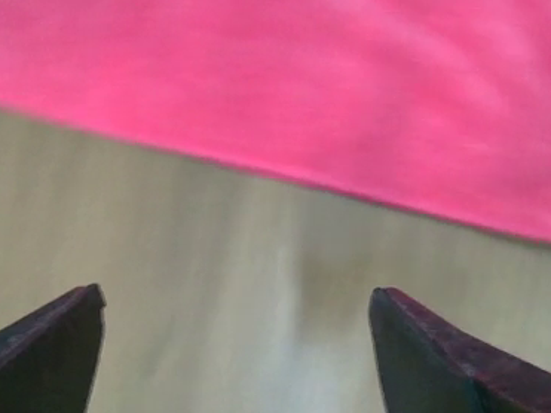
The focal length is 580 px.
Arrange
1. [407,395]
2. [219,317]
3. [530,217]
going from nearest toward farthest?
[407,395]
[530,217]
[219,317]

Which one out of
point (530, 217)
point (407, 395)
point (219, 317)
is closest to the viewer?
point (407, 395)

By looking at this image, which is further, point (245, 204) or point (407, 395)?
point (245, 204)

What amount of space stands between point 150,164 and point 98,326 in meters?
0.17

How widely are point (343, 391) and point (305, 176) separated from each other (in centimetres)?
10.6

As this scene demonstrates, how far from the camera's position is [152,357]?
0.30 meters

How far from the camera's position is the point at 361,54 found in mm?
287

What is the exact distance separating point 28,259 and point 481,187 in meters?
0.24

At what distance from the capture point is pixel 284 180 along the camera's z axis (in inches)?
11.49

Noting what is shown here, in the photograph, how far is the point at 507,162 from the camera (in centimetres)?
26.7

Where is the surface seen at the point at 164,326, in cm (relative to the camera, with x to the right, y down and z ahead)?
(-5.9, 6.3, 30.1)

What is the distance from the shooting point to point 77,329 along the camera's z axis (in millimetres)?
128

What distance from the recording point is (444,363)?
93mm

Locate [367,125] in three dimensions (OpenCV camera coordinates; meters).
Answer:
(0.044, -0.039, 0.283)

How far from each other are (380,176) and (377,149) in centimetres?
1.3

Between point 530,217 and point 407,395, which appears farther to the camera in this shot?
point 530,217

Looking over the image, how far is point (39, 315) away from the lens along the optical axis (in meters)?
0.12

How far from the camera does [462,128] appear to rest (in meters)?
0.27

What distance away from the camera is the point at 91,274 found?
314mm

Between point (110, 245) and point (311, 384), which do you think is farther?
point (110, 245)

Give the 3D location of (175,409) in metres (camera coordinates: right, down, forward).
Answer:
(-0.052, 0.105, 0.296)

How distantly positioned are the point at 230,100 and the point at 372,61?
2.85 inches

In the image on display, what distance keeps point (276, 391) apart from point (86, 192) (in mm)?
149
